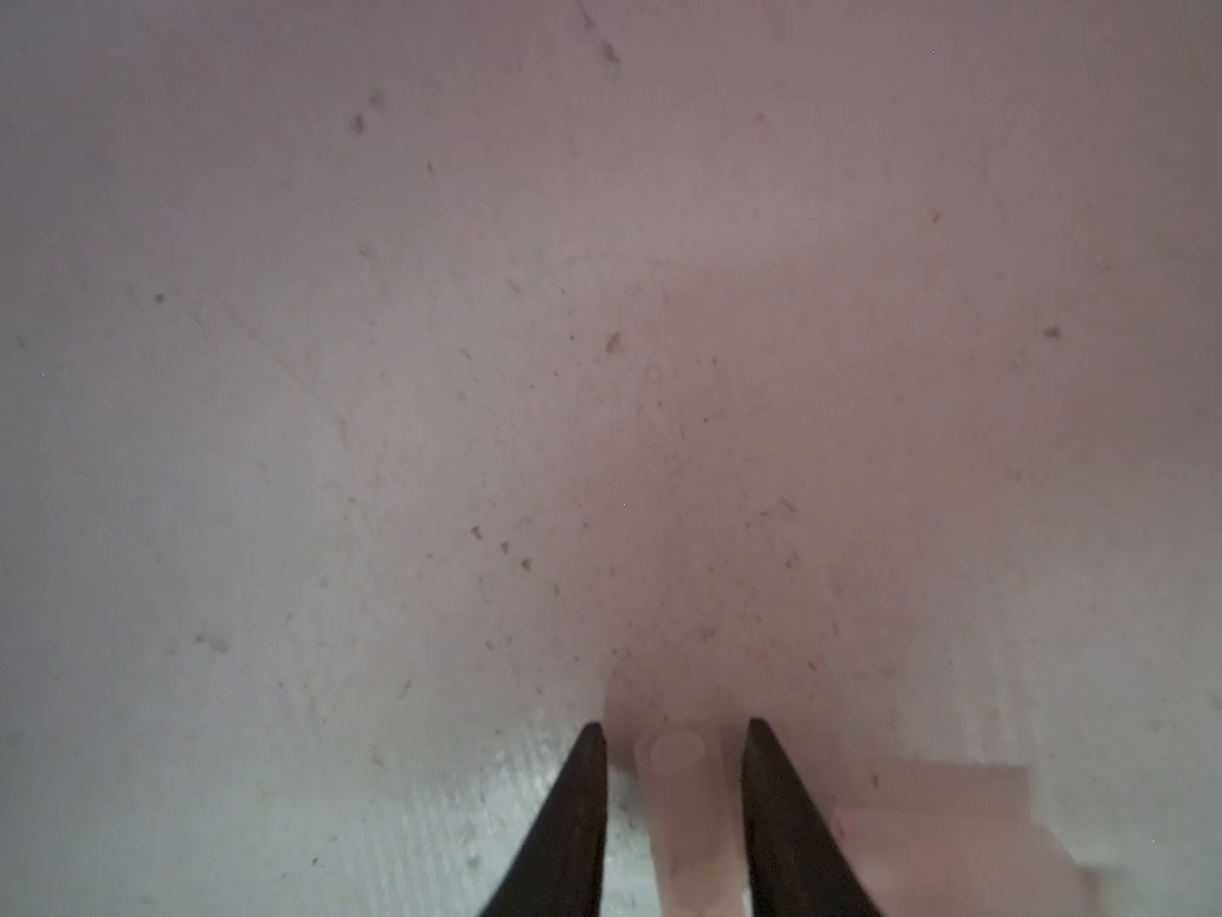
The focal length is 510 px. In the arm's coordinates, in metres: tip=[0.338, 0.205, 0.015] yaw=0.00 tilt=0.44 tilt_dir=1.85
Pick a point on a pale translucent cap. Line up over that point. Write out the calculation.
Pale translucent cap: pixel (681, 793)
Spot straight below the gripper: (663, 733)
Offset right in the image ~ 0.004 m
Offset up in the image ~ -0.010 m
Image right, in the arm's axes = (cos(yaw), sin(yaw)) = (cos(0.00), sin(0.00)) = (1.000, 0.000)
Image up, in the arm's axes = (-sin(yaw), cos(yaw)) = (0.000, 1.000)
Move = offset right * image right + offset up * image up = 0.004 * (1.000, 0.000) + (-0.010) * (0.000, 1.000) = (0.004, -0.010) m
New position = tip + move = (0.338, 0.205) + (0.004, -0.010) = (0.342, 0.195) m
Distance to move = sqrt(0.004**2 + (-0.010)**2) = 0.011 m
Lined up before the move (within 0.02 m)? 0.011 < 0.02, so yes
